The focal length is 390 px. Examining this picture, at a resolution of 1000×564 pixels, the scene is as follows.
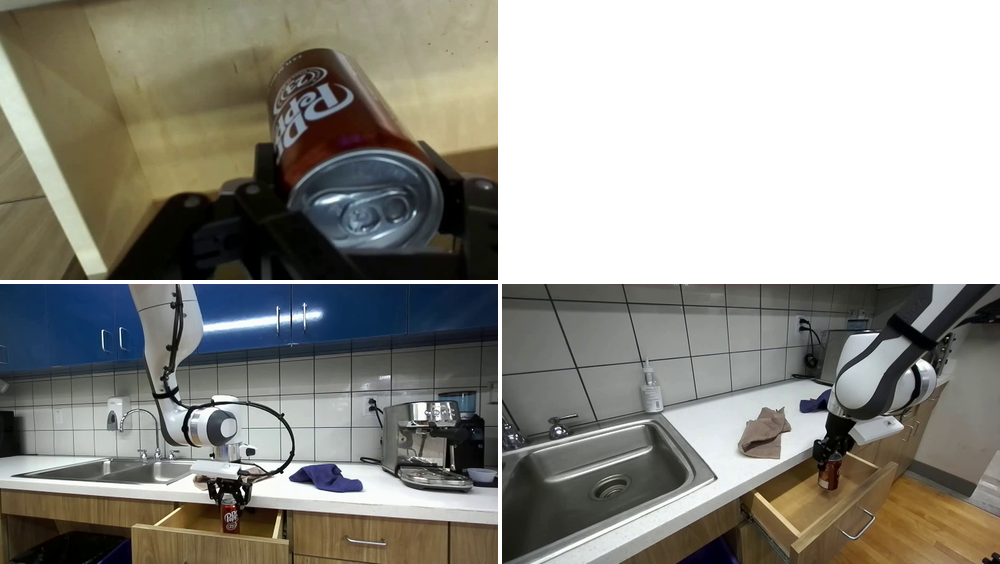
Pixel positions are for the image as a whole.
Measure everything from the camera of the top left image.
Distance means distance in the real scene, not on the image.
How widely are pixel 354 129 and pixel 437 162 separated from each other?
3.8cm

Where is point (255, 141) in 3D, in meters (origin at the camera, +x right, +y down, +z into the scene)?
(0.005, 0.001, 0.287)

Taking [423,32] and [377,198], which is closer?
[377,198]

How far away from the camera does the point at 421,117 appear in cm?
27.6

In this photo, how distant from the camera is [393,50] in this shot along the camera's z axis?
253mm

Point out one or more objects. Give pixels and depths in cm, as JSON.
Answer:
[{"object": "can", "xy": [339, 120], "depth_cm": 13.2}]

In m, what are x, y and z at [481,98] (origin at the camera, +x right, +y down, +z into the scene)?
(0.166, -0.030, 0.268)

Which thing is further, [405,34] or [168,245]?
[405,34]

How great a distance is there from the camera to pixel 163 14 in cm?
24.9

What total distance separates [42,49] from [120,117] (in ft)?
0.283

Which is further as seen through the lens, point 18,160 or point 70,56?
point 18,160

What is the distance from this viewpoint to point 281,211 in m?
0.107

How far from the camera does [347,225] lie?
0.129 m

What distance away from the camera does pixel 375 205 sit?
0.127 metres

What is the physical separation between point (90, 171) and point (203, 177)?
0.301 feet

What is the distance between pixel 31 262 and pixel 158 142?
119 millimetres

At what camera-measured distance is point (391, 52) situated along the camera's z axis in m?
0.254

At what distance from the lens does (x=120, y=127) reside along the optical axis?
0.912 ft
